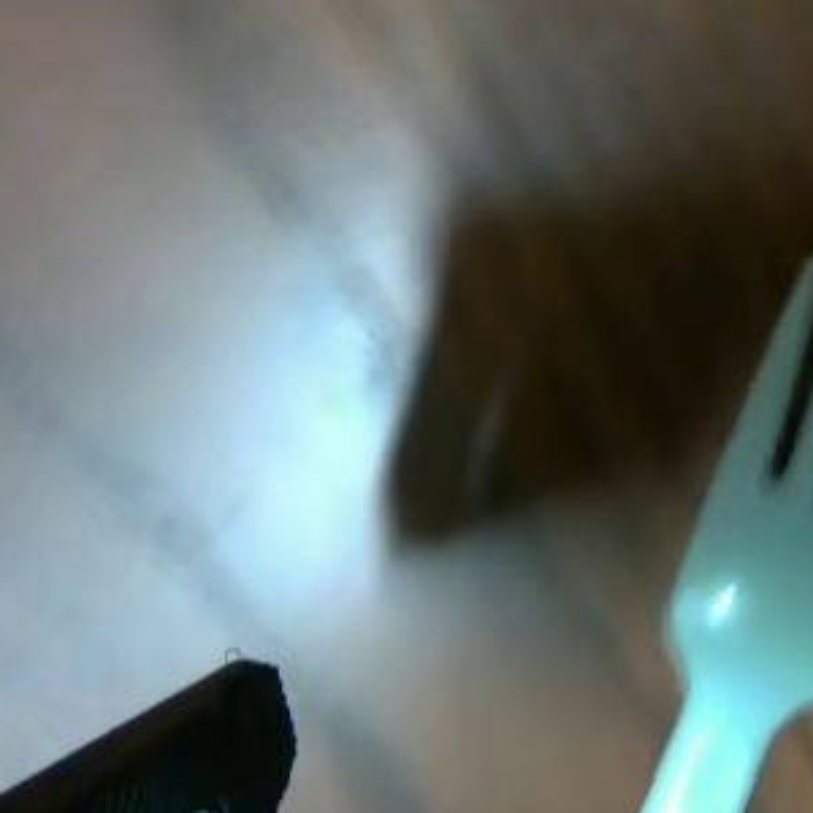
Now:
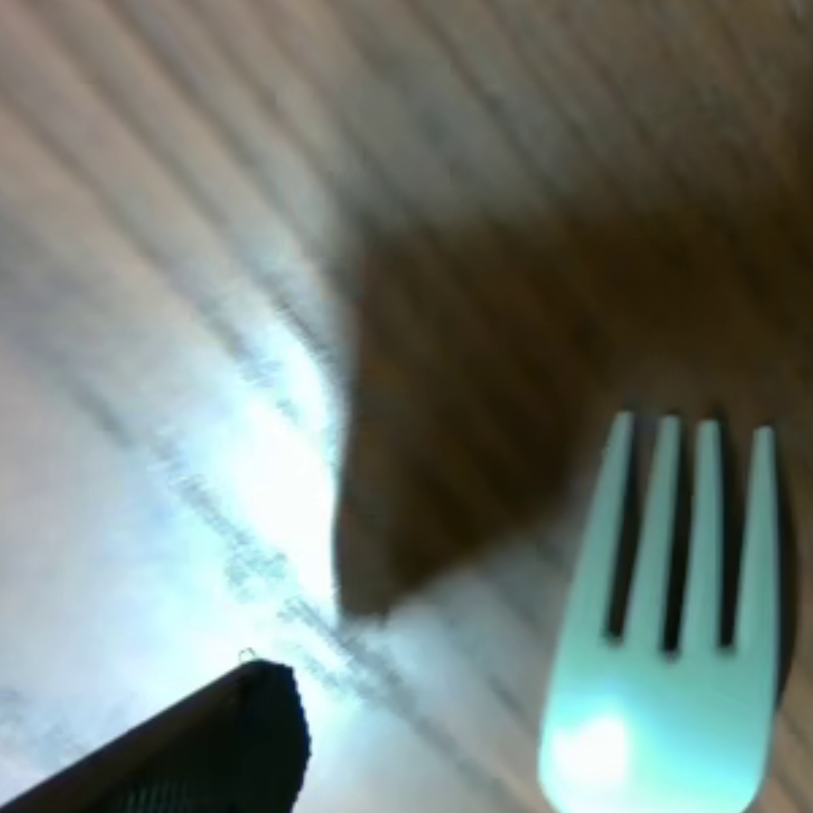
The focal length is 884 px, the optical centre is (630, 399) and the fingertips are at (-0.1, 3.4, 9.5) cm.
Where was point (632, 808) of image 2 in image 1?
[751, 658]
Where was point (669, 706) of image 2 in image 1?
out of view
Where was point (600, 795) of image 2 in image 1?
[722, 643]
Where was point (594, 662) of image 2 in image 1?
[748, 508]
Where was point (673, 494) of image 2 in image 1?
out of view
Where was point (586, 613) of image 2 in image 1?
[750, 457]
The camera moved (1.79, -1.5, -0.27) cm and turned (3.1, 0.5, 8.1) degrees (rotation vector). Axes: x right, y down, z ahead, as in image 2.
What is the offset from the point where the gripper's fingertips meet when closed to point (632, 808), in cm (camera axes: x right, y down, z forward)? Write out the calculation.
In image 1: (751, 658)
Lens distortion: small
With the camera's turn undone = (751, 658) rotated by (-3.1, -0.5, -8.1) degrees = (784, 691)
Parallax in x = 784 − 632 = 152 px
Pixels from centre = 784 − 630 = 154 px
Depth = (focal length × move right − pixels from centre × move ahead) ÷ parallax = (884 × 1.79 − 154 × (-0.27)) ÷ 152 = (1582.36 − (-41.58)) ÷ 152 = 1623.94 ÷ 152 = 10.7 cm
Right of the camera = (x − centre x) × depth ÷ focal length = (632 − 630) × 10.7 ÷ 884 = 0.0 cm
Down from the camera = (y − centre y) × depth ÷ focal length = (808 − 399) × 10.7 ÷ 884 = 5.0 cm
From the fingertips = (right, down, depth) − fingertips = (0.0, 5.0, 10.7) − (-0.1, 3.4, 9.5) = (0.1, 1.6, 1.2) cm
Between the fingers? no
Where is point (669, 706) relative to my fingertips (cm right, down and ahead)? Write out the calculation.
In image 1: out of view, so can't triangulate
Depth by eye ≈ 9.7 cm
Right of the camera = (x − centre x) × depth ÷ focal length = (669 − 630) × 9.7 ÷ 884 = 0.4 cm
Down from the camera = (y − centre y) × depth ÷ focal length = (706 − 399) × 9.7 ÷ 884 = 3.4 cm
From the fingertips = (right, down, depth) − fingertips = (0.4, 3.4, 9.7) − (-0.1, 3.4, 9.5) = (0.5, 0.0, 0.2) cm
Between the fingers? yes
